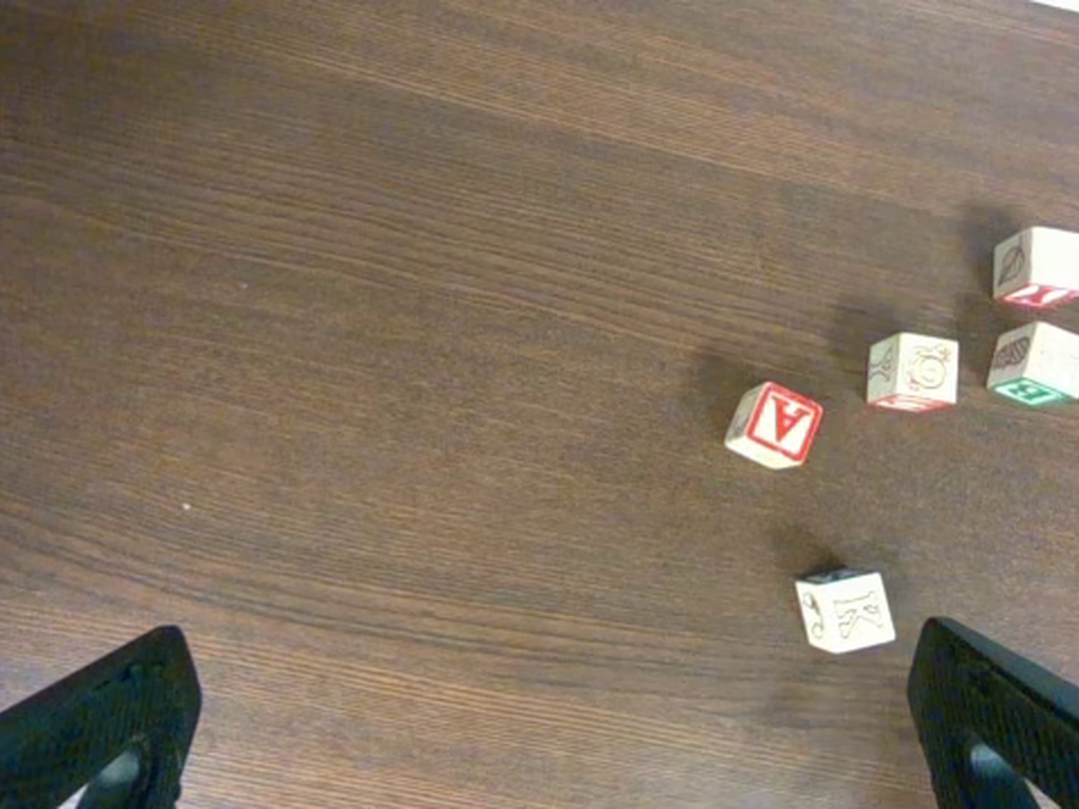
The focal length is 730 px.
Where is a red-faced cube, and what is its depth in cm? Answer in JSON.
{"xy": [774, 423], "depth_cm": 33.5}
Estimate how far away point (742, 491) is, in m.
0.360
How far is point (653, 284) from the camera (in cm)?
37.5
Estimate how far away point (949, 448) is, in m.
0.374
